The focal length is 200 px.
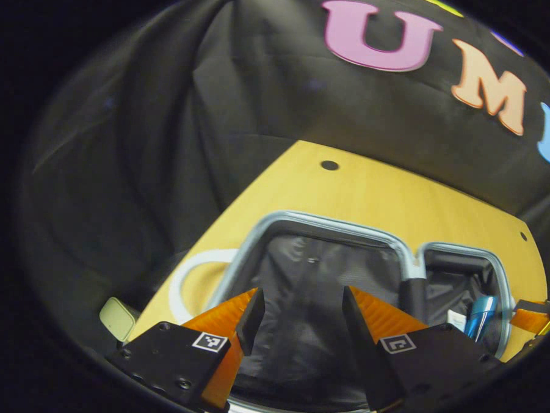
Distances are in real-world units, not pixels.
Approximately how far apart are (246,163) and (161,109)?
38.6 centimetres

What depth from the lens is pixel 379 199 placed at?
1.296ft

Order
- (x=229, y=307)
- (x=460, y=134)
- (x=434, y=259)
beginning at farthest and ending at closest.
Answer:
(x=460, y=134) → (x=434, y=259) → (x=229, y=307)

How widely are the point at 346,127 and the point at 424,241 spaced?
409 mm

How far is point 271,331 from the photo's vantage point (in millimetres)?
176

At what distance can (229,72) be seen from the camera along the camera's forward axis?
0.470 meters

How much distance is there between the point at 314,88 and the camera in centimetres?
44.9

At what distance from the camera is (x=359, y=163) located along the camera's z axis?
1.698ft

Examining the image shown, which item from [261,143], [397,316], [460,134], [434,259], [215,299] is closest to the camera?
[397,316]

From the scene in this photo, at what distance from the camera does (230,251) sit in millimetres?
276

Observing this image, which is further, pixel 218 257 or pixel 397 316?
pixel 218 257

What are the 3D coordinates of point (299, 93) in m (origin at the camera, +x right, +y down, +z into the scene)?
(0.056, -0.376, 0.479)

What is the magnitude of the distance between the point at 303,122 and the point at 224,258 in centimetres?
49.6

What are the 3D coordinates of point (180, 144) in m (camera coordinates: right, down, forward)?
(-0.318, -0.228, 0.562)

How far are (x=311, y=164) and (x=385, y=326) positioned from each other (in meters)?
0.476

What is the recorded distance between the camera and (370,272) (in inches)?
8.58

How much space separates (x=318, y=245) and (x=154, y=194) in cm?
55.5

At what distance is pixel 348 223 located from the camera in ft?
0.823

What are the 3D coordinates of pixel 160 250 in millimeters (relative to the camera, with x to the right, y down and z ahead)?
(-444, 182, 635)

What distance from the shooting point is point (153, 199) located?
555mm

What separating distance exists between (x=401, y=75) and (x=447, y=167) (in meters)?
0.344

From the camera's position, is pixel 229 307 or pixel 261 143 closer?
pixel 229 307

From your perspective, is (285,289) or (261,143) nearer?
(285,289)
